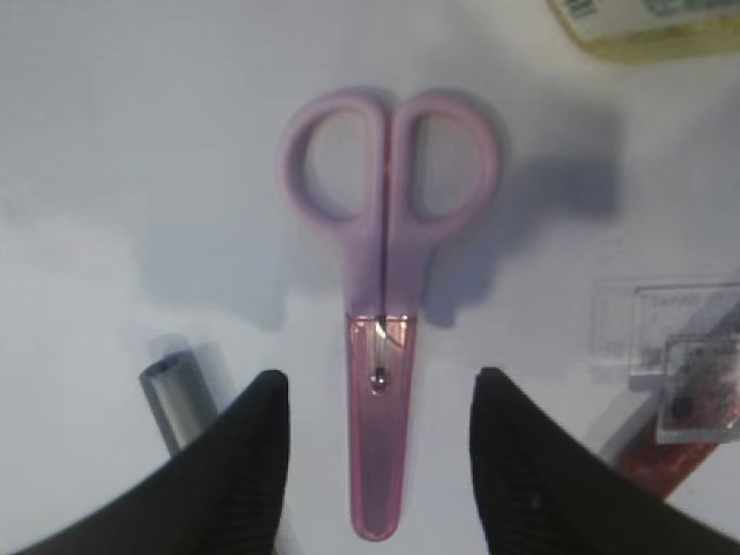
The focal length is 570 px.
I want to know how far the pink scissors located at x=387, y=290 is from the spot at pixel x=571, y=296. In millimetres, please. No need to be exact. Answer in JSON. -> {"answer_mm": 47}
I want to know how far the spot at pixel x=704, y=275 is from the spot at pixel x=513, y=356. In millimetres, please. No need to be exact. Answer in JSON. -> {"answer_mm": 52}
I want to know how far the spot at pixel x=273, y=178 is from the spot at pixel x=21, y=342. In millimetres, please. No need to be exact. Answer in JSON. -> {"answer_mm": 82}
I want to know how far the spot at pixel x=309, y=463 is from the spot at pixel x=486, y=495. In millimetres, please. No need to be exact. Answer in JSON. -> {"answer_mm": 67}
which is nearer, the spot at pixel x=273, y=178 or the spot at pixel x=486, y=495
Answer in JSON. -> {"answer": "spot at pixel x=486, y=495"}
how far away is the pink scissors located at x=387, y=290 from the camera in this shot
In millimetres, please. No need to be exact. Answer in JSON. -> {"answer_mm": 144}
